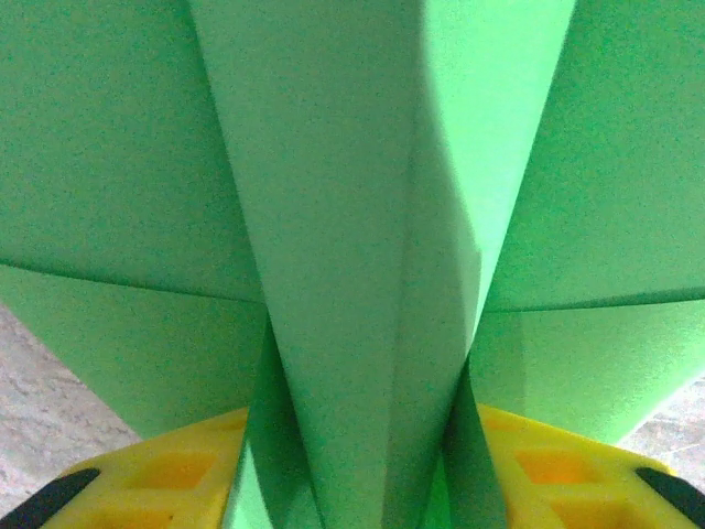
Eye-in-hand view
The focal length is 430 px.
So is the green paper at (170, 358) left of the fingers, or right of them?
left
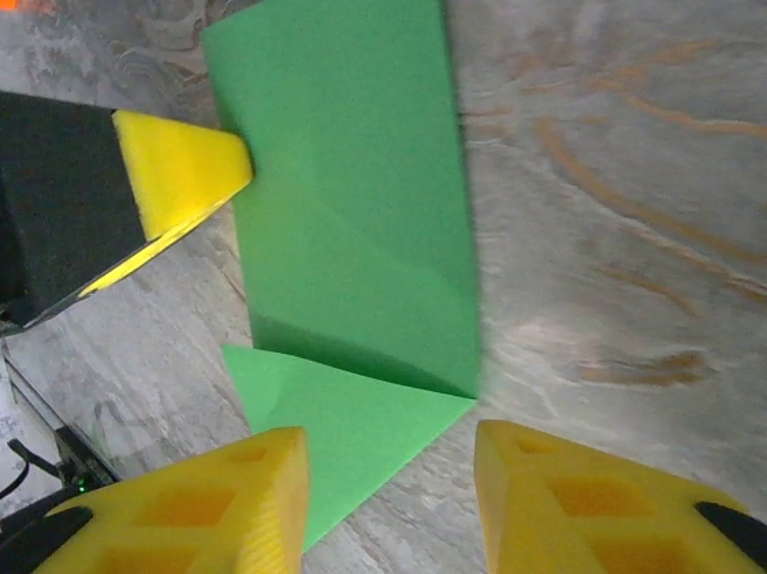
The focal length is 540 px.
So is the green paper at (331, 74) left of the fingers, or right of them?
left
